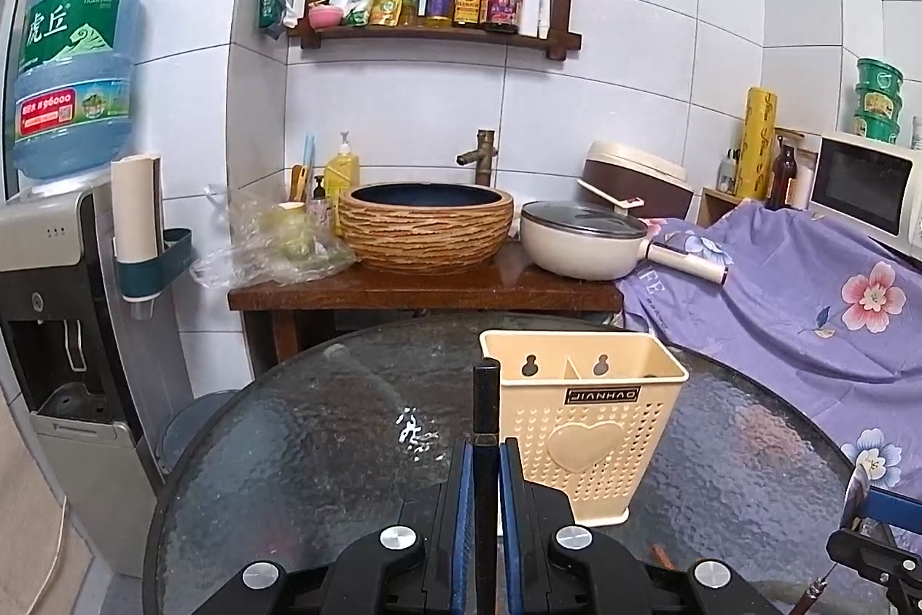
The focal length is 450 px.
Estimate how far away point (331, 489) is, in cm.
37.4
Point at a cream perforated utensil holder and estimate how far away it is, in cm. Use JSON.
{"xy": [588, 403], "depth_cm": 28.9}
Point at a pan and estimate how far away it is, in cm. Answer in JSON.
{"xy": [584, 241], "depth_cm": 84.6}
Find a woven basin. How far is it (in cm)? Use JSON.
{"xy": [401, 225], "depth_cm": 79.7}
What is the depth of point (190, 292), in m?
0.80
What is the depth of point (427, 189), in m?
1.09
